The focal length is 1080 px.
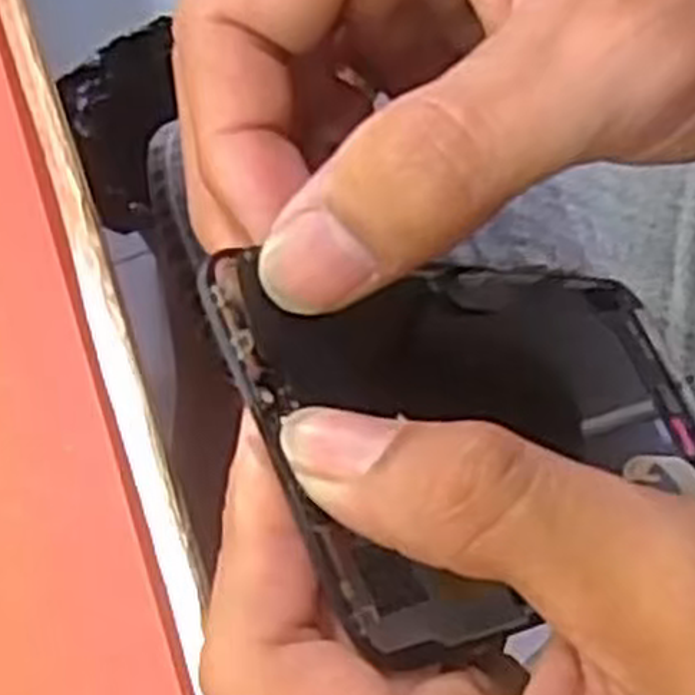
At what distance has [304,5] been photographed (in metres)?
0.182

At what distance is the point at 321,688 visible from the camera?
144 mm

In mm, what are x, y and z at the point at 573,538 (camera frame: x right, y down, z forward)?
(30, 26, 146)

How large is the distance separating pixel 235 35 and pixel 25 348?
0.101m

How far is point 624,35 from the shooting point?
16.1cm

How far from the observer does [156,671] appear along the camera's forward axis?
0.221 m

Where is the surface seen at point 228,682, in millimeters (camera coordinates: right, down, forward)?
(-16, 47, 145)

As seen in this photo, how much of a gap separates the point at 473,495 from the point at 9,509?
0.126 metres

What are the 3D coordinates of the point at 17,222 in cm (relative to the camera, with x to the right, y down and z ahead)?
(-8.1, -3.0, 26.2)

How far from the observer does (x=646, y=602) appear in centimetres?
14.3

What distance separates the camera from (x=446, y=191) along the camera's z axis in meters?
0.162

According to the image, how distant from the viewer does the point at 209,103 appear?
7.21 inches

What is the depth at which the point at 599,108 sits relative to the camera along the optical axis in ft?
0.535

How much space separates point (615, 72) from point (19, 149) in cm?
16.2

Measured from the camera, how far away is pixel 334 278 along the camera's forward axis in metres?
0.177
